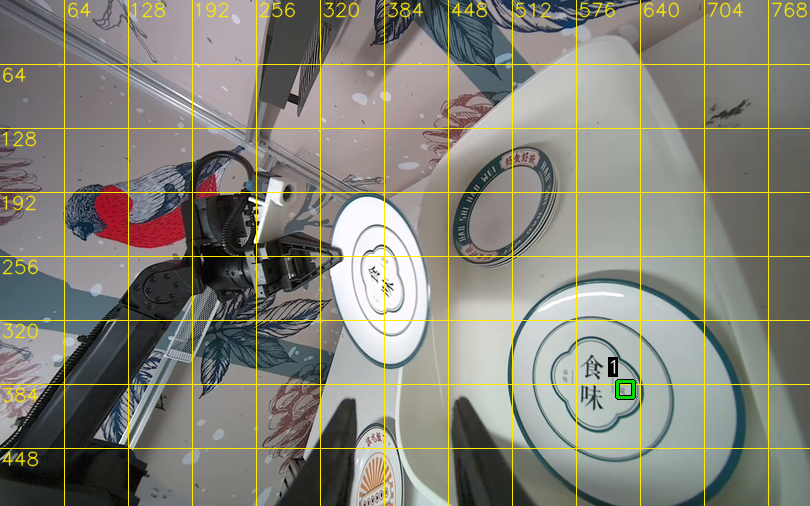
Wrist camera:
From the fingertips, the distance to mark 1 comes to 25.6 cm.
